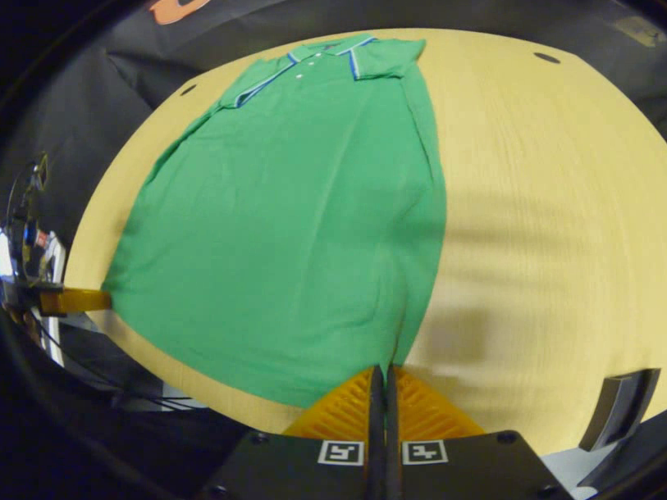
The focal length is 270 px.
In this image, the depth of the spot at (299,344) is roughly 0.153 m.
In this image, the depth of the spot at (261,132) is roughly 0.258 m.
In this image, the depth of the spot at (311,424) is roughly 0.084 m.
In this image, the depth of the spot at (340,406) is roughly 0.099 m.
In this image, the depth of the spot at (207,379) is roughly 0.163 m.
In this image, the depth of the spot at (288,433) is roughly 0.077 m.
